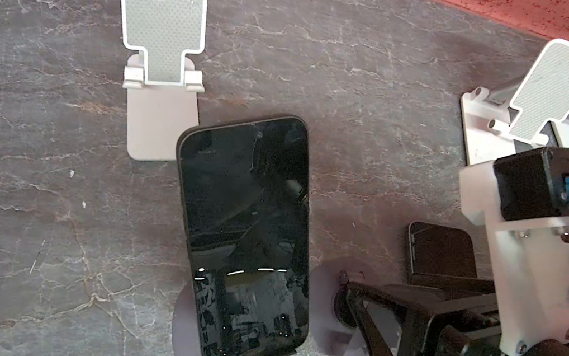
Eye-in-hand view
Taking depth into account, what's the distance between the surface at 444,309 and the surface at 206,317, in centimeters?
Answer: It's about 13 cm.
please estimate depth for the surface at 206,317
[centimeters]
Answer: It's roughly 21 cm from the lens.
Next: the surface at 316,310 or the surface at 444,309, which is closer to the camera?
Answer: The surface at 444,309 is in front.
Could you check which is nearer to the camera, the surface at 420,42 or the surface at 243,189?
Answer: The surface at 243,189 is in front.
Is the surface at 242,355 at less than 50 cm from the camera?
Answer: Yes
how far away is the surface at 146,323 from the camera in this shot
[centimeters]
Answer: Depth: 28 cm.
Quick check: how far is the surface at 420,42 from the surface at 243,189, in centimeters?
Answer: 42 cm or so.
